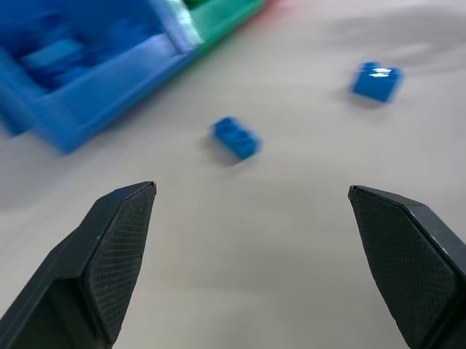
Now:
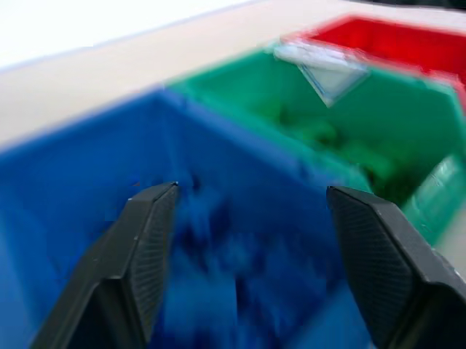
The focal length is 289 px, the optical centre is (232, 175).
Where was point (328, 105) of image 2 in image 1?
out of view
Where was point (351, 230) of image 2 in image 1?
on the gripper
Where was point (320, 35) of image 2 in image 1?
out of view
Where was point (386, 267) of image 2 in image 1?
on the gripper
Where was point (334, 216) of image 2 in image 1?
on the gripper
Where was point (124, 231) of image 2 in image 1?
on the gripper
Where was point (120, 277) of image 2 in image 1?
on the gripper
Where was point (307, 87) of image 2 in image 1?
out of view
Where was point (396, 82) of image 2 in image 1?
out of view
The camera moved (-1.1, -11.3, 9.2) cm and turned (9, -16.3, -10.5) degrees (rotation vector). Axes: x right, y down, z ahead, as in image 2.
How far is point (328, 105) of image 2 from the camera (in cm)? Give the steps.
Match in image 1: out of view, so can't triangulate
Estimated depth ≈ 24.8 cm
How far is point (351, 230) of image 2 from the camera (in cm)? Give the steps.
Match in image 1: it moves with the camera, so can't triangulate
Estimated depth ≈ 8.1 cm
